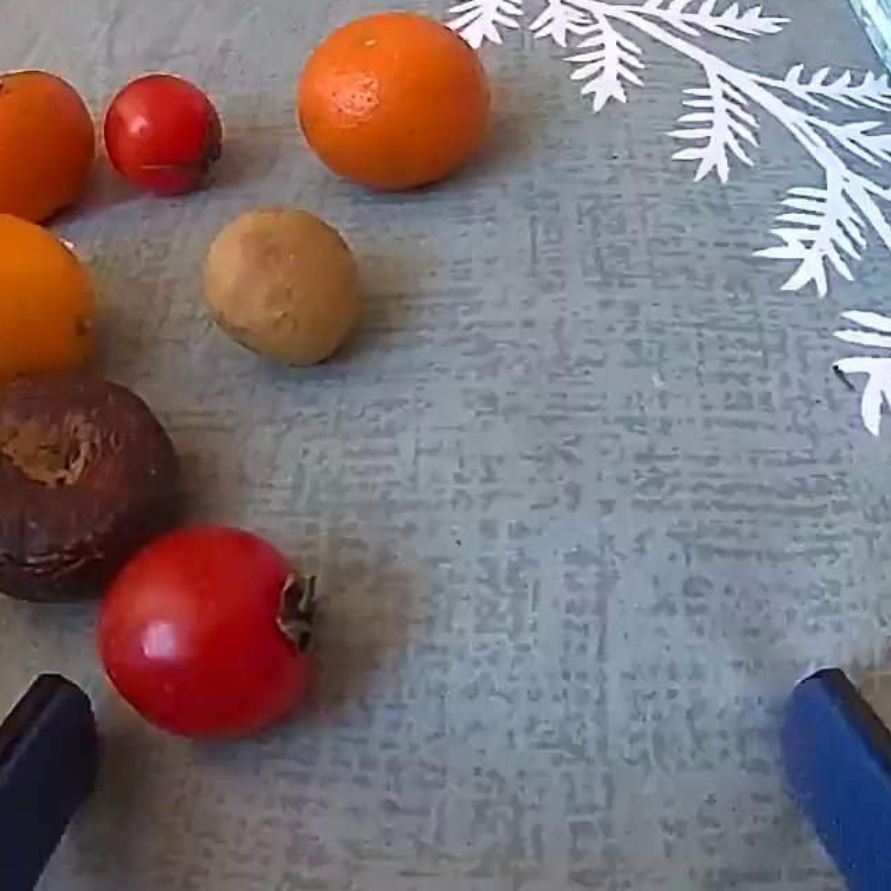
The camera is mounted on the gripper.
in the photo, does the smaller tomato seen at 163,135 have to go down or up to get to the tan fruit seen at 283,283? down
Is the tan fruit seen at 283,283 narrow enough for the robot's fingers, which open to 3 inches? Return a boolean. true
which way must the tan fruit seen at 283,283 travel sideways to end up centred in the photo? right
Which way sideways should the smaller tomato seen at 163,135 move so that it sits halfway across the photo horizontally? right
